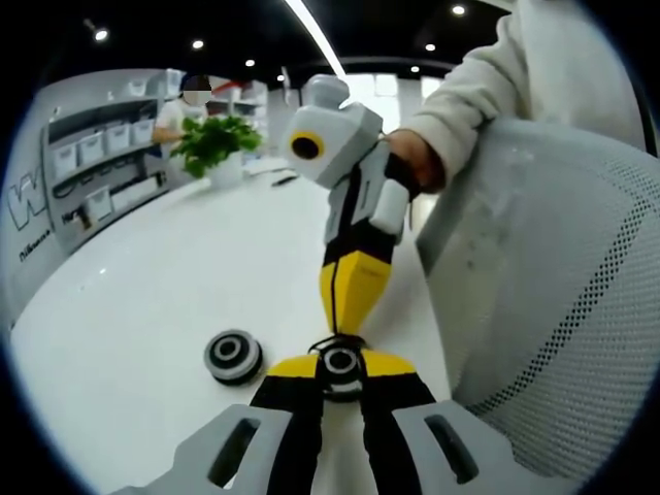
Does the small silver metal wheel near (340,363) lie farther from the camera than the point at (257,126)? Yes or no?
no
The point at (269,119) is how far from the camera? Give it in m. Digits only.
4.231
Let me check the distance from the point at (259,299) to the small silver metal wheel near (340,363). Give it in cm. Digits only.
11.3
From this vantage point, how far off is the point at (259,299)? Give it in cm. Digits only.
20.4
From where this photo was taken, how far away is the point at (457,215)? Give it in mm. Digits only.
239
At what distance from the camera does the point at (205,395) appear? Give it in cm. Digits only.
11.2
